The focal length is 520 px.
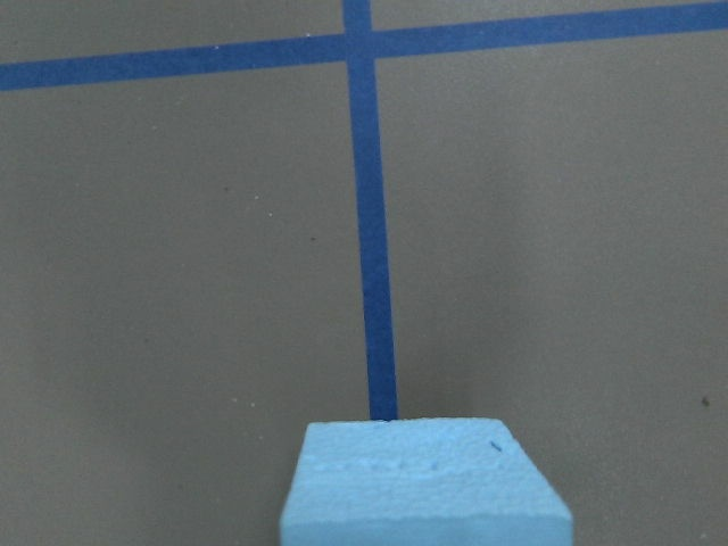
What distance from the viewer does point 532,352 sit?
0.616ft

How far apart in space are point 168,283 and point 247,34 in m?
0.096

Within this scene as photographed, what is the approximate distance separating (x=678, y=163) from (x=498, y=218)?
0.219 ft

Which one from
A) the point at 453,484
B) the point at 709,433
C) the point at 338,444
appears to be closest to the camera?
the point at 453,484

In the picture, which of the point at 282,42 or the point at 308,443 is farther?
the point at 282,42

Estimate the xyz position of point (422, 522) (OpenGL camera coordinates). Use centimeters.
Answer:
(1.1, -4.6, -9.6)

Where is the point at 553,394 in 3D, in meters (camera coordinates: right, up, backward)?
(0.068, -0.044, -0.187)

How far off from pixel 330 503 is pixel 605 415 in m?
0.126

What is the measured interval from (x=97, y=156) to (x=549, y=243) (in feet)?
0.554

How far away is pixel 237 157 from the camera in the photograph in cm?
19.2

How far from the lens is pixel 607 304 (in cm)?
18.7

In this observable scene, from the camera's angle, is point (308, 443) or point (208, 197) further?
point (208, 197)

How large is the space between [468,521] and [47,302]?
0.172 meters

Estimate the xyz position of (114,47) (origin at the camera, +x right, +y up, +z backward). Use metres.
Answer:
(-0.093, 0.083, -0.195)

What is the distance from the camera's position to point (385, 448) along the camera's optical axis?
0.125 meters

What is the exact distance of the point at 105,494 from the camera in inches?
7.59

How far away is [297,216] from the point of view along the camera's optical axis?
191 mm

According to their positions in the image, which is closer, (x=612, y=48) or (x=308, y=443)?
(x=308, y=443)

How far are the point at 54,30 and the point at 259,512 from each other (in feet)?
0.639

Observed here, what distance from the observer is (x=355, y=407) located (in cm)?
19.0

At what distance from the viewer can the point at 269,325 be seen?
191 millimetres

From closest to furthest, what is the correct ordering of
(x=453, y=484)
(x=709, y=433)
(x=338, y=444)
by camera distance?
(x=453, y=484), (x=338, y=444), (x=709, y=433)

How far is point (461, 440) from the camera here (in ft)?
0.423
